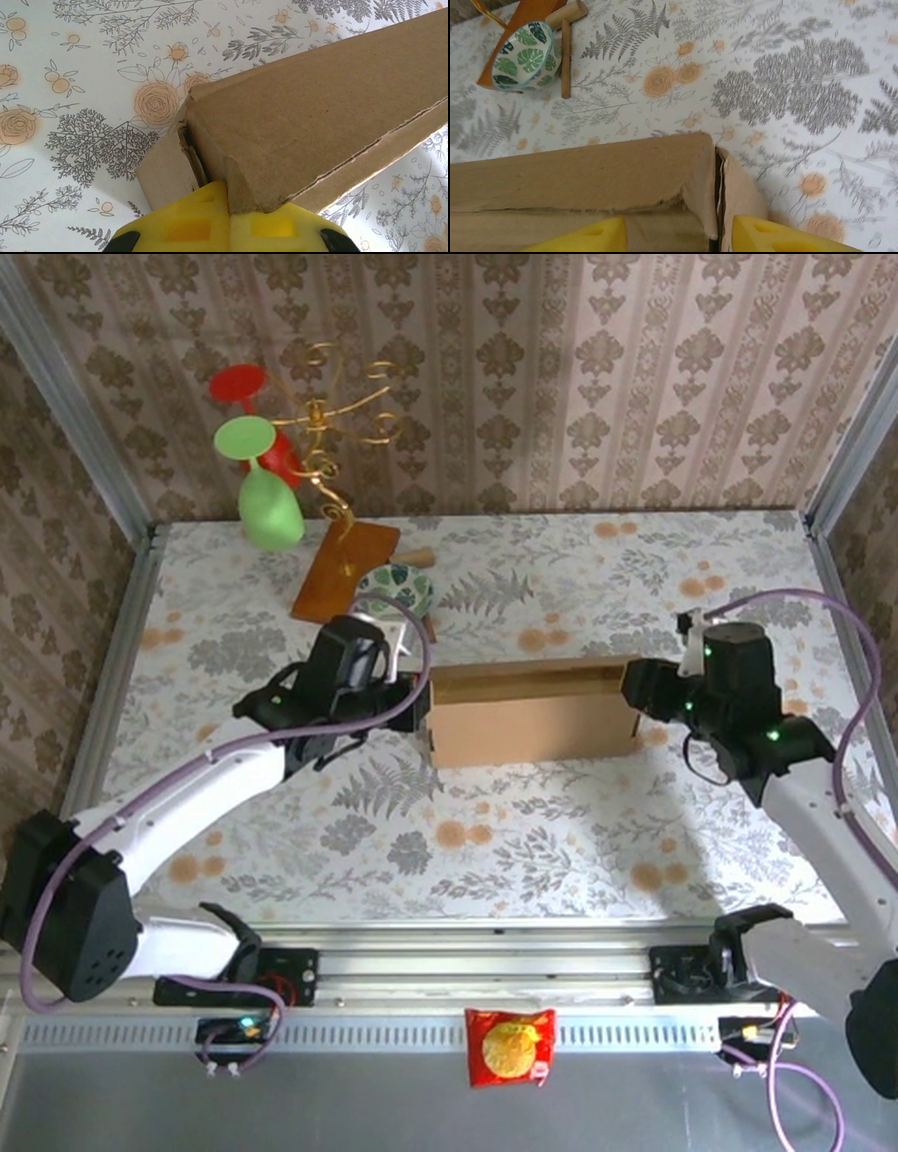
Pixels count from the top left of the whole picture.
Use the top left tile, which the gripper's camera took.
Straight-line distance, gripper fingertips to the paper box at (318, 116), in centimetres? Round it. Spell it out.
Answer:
Four centimetres
